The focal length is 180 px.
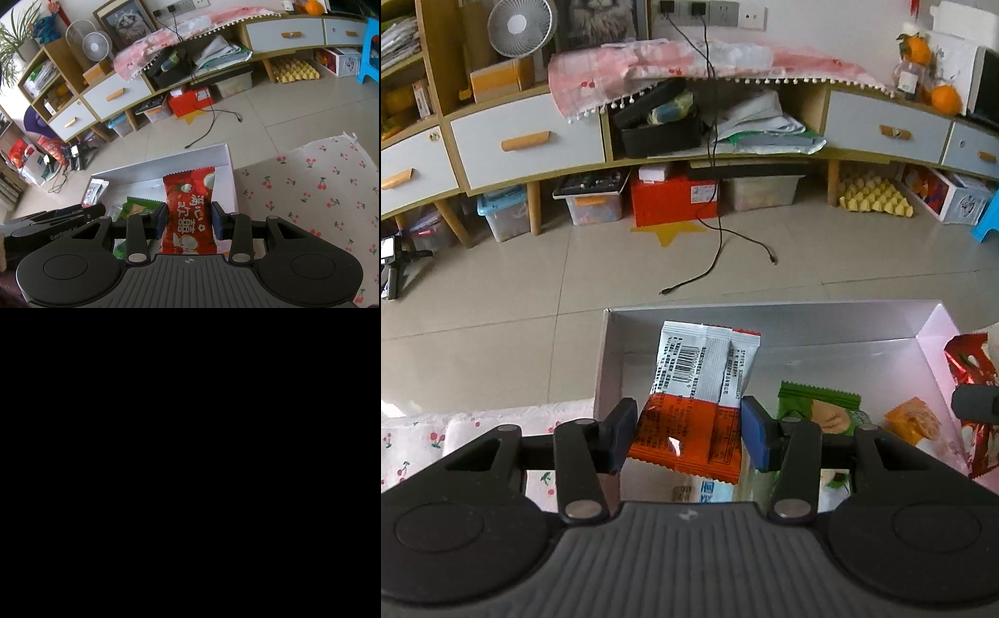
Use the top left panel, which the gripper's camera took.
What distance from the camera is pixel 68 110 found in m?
0.847

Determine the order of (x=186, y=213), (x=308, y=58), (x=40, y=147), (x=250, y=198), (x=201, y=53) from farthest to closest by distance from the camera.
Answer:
(x=40, y=147) → (x=308, y=58) → (x=201, y=53) → (x=250, y=198) → (x=186, y=213)

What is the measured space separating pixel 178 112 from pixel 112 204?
0.740 m

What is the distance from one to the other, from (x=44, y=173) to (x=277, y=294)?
1.892 m

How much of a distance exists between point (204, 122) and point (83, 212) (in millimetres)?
763

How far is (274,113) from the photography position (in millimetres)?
721

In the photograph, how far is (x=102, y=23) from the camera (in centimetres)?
68.7

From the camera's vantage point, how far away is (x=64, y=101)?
34.79 inches

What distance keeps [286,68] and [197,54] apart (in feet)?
1.756

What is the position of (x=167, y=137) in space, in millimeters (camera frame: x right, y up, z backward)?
(-118, 133, -900)

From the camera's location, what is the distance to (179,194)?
0.136 meters

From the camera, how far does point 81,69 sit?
2.639 ft

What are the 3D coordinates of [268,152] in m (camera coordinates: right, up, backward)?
(0.289, 0.038, -0.615)

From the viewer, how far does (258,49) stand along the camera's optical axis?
673mm

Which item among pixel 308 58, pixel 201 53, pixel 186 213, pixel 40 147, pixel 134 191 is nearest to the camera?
pixel 186 213

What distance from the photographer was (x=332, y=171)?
0.174 meters

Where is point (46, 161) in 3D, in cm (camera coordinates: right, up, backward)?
(-134.7, 1.5, -124.2)

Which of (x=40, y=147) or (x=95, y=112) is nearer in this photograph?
(x=95, y=112)

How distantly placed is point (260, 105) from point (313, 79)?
417mm

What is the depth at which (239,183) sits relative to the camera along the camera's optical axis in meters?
0.227

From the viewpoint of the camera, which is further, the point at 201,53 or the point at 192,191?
the point at 201,53

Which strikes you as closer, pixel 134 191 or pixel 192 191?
pixel 192 191

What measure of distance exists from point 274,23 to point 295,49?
18.4 centimetres
